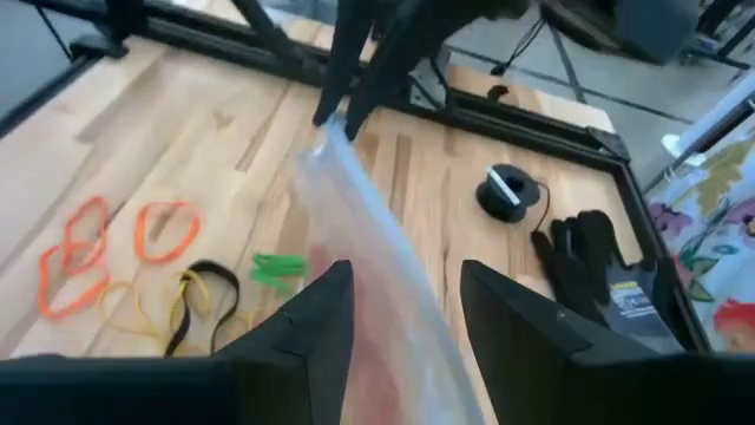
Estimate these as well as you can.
Operator: Moving forward 200 mm along where it's aimed, does the hand stay short of the small roll at column 514, row 187? Return JSON.
Robot: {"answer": true}
Operator: What left-right shift would put the TCP in line with the small roll at column 514, row 187, in mm? Return JSON. Use signs: + is right.
Robot: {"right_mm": 161}
